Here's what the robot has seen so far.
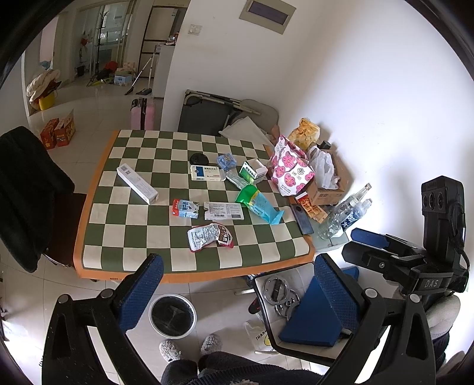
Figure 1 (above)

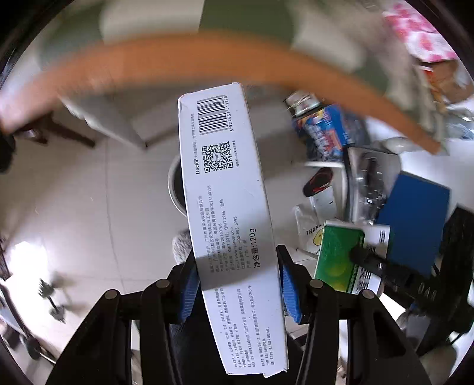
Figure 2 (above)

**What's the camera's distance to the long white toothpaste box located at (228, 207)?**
93 mm

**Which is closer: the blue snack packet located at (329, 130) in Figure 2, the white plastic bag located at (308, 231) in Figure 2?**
the blue snack packet

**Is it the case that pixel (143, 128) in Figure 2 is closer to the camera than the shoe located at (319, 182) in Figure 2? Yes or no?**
yes

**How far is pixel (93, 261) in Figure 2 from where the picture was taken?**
673 mm

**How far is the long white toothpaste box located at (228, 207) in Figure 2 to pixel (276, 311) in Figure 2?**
65 mm

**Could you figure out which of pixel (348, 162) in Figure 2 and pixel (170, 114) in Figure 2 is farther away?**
pixel (170, 114) in Figure 2

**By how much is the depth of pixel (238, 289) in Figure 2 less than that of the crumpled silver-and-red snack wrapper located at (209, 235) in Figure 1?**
438 mm

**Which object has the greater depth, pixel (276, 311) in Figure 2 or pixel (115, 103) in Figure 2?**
pixel (115, 103) in Figure 2

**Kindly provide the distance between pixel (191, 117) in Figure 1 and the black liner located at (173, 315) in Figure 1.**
1381 mm

